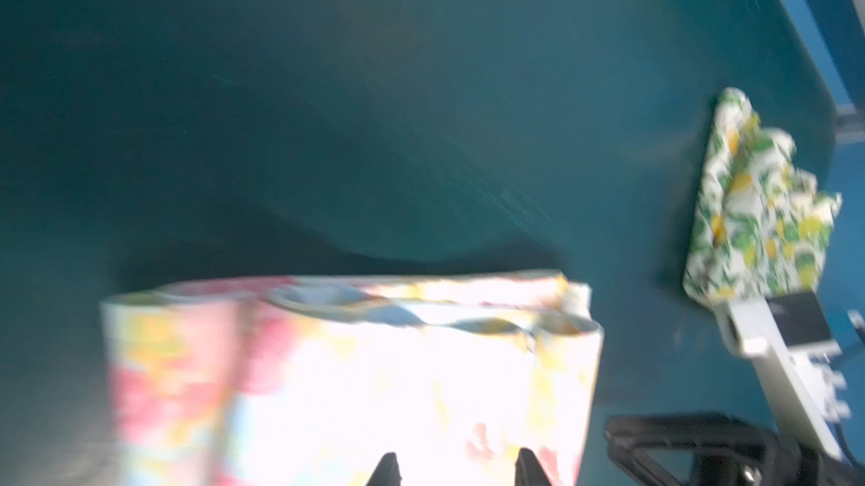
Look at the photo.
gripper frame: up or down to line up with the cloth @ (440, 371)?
Down.
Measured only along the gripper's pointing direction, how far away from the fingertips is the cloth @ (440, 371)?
0.075 m.
